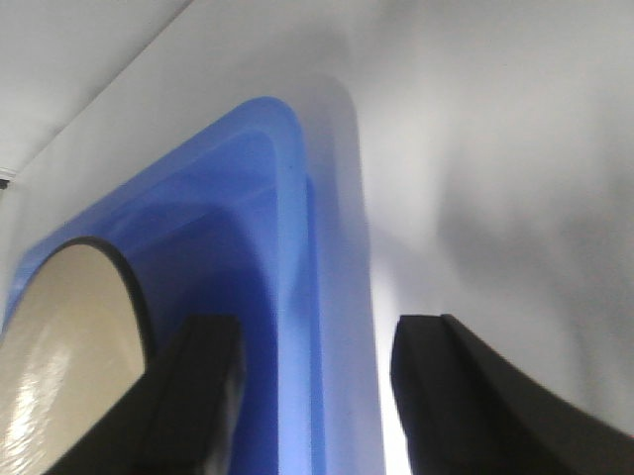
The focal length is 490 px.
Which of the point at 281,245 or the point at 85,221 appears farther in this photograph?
the point at 85,221

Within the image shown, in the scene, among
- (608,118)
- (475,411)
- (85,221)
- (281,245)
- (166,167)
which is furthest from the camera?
(85,221)

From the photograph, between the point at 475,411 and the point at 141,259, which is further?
the point at 141,259

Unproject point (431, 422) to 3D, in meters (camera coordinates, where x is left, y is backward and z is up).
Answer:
(-0.018, -0.079, -0.032)

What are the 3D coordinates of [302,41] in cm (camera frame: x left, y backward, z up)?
(0.7, -25.1, 9.3)

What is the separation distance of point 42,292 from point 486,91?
0.826ft

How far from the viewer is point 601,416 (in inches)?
4.77

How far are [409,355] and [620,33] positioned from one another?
113 mm

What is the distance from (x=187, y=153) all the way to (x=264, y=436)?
0.449 feet

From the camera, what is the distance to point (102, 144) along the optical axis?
1.436 ft

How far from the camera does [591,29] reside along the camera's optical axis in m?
0.14

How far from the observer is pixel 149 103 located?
383mm

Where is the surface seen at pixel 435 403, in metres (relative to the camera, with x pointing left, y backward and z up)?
(-0.020, -0.082, -0.030)

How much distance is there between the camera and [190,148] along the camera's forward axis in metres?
0.24

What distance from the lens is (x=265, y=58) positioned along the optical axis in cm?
27.3

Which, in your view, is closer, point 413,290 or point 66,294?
point 413,290

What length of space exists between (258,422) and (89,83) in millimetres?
407

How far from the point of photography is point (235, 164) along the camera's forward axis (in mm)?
231

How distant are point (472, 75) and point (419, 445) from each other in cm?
12.9

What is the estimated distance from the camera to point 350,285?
0.19 m

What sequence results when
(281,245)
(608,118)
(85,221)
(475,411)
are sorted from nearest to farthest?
(475,411) < (608,118) < (281,245) < (85,221)

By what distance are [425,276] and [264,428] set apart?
0.10 meters

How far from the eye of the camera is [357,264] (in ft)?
0.61
